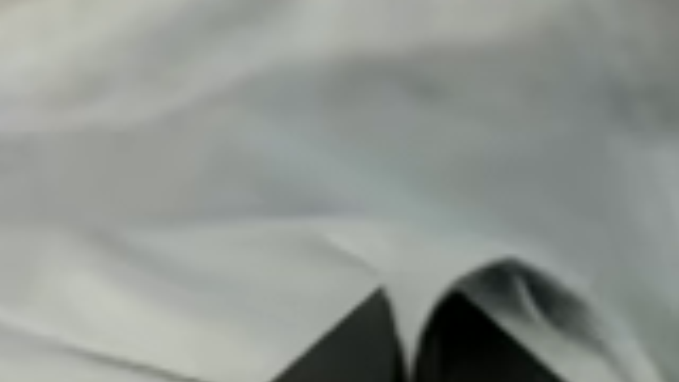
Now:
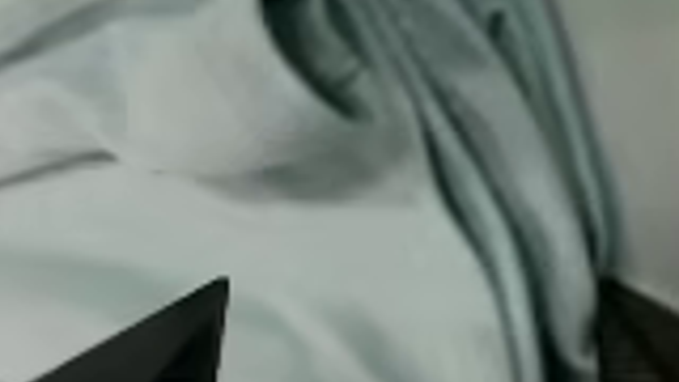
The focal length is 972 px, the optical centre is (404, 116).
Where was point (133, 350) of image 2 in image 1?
on the gripper
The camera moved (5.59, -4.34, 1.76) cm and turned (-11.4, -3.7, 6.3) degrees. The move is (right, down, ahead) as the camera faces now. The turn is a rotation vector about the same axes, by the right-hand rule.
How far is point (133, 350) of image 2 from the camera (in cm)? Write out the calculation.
In image 1: it moves with the camera, so can't triangulate
Depth ≈ 15.5 cm
